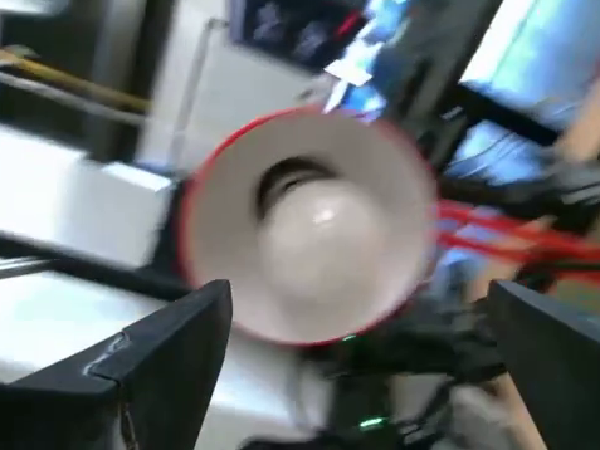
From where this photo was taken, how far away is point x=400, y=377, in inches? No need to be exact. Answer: 16
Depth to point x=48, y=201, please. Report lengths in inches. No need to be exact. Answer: 128
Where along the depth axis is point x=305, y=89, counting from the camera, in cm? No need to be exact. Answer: 282
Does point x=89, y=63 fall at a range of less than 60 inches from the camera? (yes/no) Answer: no
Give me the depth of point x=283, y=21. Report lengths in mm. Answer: 1017
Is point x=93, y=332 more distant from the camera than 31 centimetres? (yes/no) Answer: yes
